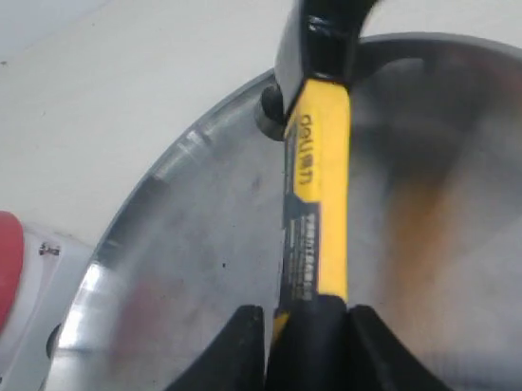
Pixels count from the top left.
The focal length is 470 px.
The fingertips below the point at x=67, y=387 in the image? No.
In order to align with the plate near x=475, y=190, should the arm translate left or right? Right.
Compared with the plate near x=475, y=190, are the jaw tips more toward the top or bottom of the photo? The jaw tips are nearer the bottom of the photo than the plate near x=475, y=190.
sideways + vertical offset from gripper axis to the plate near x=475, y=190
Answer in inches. It's 2.2 inches right and 1.0 inches up in the gripper's frame.
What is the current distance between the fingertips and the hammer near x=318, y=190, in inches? The gap is 1.6 inches.
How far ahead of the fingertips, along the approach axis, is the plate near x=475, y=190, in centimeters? Around 4.5 centimeters to go.
